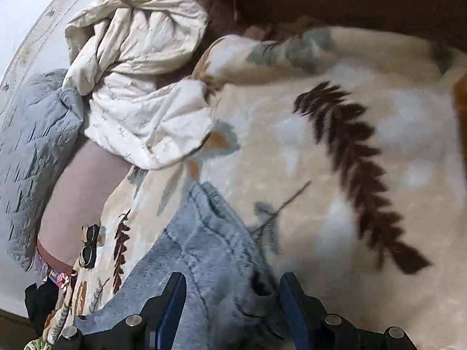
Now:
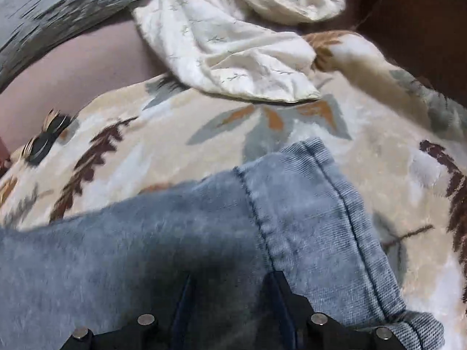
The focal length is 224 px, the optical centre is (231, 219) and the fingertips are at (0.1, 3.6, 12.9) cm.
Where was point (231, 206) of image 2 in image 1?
[169, 249]
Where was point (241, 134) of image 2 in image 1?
[178, 193]
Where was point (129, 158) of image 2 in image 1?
[136, 240]
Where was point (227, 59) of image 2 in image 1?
[156, 135]
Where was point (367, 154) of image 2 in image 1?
[249, 153]
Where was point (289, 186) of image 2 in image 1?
[187, 225]
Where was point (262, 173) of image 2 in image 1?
[174, 223]
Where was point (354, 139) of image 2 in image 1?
[242, 145]
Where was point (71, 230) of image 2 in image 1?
[121, 295]
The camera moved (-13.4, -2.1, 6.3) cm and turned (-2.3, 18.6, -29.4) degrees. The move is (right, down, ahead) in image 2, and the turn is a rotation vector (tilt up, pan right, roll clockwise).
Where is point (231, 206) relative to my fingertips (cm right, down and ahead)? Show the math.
Match in image 1: (169, 249)
Lens distortion: small
Corrected for the turn = (169, 249) rotated by (2.3, -18.6, 29.4) degrees = (77, 184)
Parallax in x = 77 − 231 = -154 px
Pixels from centre = 77 − 231 = -154 px
Depth = (focal length × move right − pixels from centre × move ahead) / parallax = (224 × (-13.4) − (-154) × 6.3) / (-154) = (-3001.6 − (-970.2)) / (-154) = -2031.4 / (-154) = 13.2 cm
Right of the camera = (x − centre x) × depth / focal length = (231 − 231) × 13.2 / 224 = 0.0 cm
Down from the camera = (y − centre y) × depth / focal length = (206 − 219) × 13.2 / 224 = -0.8 cm
From the fingertips = (right, down, depth) − fingertips = (0.0, -0.8, 13.2) − (0.1, 3.6, 12.9) = (-0.1, -4.4, 0.3) cm
Is that point where the fingertips would close? no
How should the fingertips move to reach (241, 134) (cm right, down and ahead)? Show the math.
Match in image 1: (178, 193)
Lens distortion: small
Corrected for the turn = (178, 193) rotated by (2.3, -18.6, 29.4) degrees = (121, 134)
Parallax in x = 121 − 241 = -120 px
Pixels from centre = 121 − 231 = -110 px
Depth = (focal length × move right − pixels from centre × move ahead) / parallax = (224 × (-13.4) − (-110) × 6.3) / (-120) = (-3001.6 − (-693)) / (-120) = -2308.6 / (-120) = 19.2 cm
Right of the camera ≈ 0.9 cm
Down from the camera ≈ -7.7 cm
From the fingertips = (right, down, depth) − fingertips = (0.9, -7.7, 19.2) − (0.1, 3.6, 12.9) = (0.8, -11.3, 6.3) cm
Is that point where the fingertips would close? no
